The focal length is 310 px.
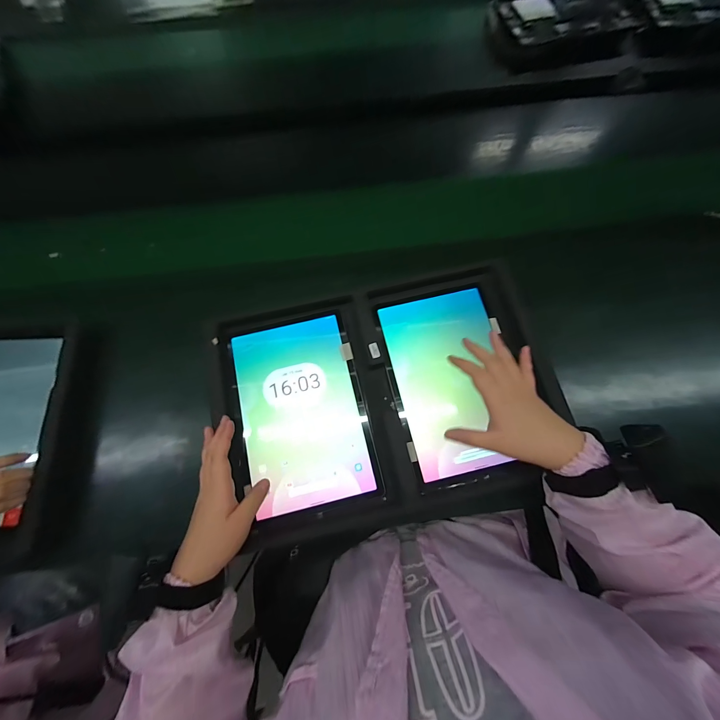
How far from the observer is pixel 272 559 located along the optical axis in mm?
428

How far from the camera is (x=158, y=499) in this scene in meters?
0.397

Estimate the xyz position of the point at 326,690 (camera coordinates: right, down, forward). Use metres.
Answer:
(-0.024, 0.245, 0.233)

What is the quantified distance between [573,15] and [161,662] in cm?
123.0

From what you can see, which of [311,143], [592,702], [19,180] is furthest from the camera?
[311,143]

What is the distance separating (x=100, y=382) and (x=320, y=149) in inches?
42.98

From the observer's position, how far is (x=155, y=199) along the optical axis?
1.003 metres

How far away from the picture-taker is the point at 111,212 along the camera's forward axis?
2.936ft

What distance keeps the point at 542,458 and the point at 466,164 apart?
1.184m

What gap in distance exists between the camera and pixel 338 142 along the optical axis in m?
1.140

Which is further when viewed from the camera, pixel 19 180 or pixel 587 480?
pixel 19 180

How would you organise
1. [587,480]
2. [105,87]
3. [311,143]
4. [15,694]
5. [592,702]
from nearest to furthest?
[592,702]
[587,480]
[15,694]
[105,87]
[311,143]

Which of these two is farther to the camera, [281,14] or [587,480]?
[281,14]

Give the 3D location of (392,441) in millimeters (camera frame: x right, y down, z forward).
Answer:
(40, 101, 389)

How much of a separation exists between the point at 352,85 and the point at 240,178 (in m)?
0.485

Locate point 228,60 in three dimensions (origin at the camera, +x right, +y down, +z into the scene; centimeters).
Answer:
(-38.9, -88.6, 93.2)

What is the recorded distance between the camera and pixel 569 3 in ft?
2.183

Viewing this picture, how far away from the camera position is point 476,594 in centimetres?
26.3

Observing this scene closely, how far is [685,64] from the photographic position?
2.279 feet

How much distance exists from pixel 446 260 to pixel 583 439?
1.745 feet

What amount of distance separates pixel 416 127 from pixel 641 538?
1.254 m

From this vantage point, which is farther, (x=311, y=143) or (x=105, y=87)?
(x=311, y=143)

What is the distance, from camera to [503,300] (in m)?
0.441
